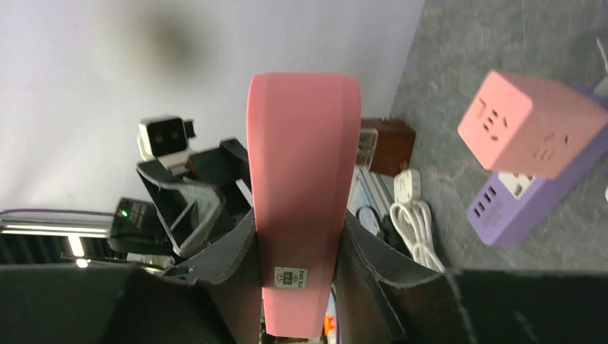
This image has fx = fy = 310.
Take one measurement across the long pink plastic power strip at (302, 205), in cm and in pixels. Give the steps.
Physical size ≈ 2.9 cm
Edges: (254, 205), (345, 205)
Size in the image = 345 - 254 = 91 px
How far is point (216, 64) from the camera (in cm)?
63.4
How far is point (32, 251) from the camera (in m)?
2.44
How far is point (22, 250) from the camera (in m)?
2.33
